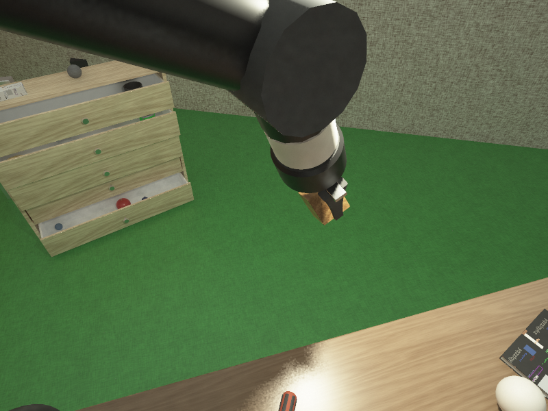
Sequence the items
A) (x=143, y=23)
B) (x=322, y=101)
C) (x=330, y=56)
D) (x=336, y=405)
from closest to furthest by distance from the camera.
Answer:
(x=143, y=23)
(x=330, y=56)
(x=322, y=101)
(x=336, y=405)

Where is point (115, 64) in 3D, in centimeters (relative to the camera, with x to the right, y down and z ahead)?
(-74.3, -65.9, 168.4)

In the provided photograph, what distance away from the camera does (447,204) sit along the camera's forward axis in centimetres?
208.6

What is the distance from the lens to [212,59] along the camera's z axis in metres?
0.220

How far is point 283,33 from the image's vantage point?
211mm

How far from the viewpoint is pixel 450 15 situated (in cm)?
206.4

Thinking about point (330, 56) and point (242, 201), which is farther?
point (242, 201)

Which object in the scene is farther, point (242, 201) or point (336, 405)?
point (242, 201)

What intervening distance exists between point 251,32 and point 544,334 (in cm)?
64.6

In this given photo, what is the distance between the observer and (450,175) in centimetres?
228.1

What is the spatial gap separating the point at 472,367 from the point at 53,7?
0.647 m

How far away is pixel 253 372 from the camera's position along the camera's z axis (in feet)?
1.769

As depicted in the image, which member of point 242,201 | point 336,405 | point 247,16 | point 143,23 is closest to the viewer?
point 143,23

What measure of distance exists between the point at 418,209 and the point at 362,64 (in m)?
1.952

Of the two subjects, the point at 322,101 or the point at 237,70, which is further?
the point at 322,101

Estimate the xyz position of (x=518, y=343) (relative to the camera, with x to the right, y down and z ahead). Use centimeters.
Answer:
(38.1, 21.5, 56.1)

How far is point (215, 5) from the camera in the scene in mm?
204

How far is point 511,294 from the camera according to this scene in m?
0.637

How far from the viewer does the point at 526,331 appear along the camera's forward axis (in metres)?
0.575

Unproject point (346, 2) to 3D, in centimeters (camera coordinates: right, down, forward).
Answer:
(43.2, -120.1, 212.7)

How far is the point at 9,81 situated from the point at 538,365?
7.147 ft

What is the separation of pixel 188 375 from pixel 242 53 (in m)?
1.424

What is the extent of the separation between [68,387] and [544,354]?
1512 millimetres
